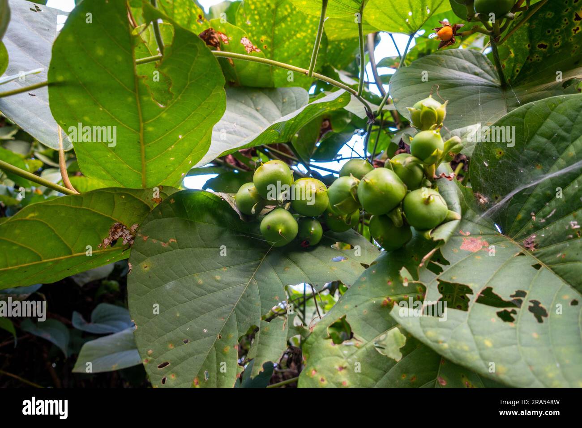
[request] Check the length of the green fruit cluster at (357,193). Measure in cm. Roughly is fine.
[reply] Maybe 10 centimetres.
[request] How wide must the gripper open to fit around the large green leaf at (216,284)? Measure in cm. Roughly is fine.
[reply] Probably around 11 centimetres.
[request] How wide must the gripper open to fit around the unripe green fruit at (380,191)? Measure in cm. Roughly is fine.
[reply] roughly 2 centimetres
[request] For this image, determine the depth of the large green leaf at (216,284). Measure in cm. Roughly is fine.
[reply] Roughly 22 centimetres.
